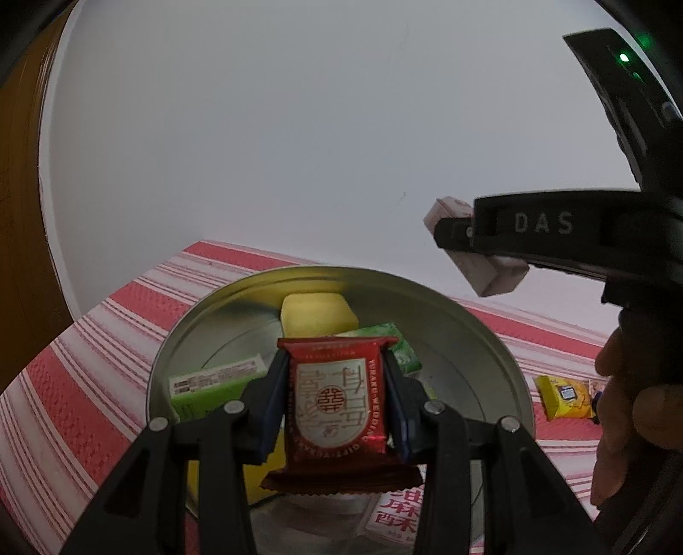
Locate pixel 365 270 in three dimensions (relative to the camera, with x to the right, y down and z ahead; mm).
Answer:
(31, -24, 281)

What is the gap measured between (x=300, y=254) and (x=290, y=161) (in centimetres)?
16.5

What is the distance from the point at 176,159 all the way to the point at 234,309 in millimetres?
414

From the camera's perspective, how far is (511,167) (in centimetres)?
29.1

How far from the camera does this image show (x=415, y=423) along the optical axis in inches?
2.82

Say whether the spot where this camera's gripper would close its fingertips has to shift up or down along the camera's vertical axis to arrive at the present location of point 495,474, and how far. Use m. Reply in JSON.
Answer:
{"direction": "down", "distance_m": 0.018}

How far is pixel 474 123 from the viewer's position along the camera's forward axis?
0.275 m

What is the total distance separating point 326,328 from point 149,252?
60.3 centimetres

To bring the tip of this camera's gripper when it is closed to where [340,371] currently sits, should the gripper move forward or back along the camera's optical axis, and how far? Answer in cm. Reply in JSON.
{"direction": "back", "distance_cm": 3.3}

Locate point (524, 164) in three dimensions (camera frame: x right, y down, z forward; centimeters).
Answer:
(28.0, -19.3, 28.0)

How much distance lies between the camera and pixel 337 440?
0.082m

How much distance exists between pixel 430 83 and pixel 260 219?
364 mm

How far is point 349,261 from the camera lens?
1.458 ft

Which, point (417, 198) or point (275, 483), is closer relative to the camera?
point (275, 483)

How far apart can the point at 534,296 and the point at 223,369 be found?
1.606ft

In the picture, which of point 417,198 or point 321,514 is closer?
point 321,514

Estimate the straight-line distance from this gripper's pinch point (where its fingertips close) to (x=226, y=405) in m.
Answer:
0.066

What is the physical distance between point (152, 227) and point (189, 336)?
1.682 feet

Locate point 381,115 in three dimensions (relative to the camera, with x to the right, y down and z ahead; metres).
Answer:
(0.064, -0.256, 0.309)

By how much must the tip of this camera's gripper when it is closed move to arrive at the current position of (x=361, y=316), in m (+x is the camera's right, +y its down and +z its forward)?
(0.026, -0.010, 0.146)

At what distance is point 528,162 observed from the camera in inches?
10.84

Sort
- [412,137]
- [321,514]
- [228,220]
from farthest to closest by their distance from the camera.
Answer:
1. [228,220]
2. [412,137]
3. [321,514]

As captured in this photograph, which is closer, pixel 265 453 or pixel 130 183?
pixel 265 453

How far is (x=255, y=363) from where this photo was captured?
171 mm

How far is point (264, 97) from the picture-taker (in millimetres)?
326

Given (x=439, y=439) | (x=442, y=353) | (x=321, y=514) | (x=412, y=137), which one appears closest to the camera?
(x=439, y=439)

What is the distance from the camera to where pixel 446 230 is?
0.129 metres
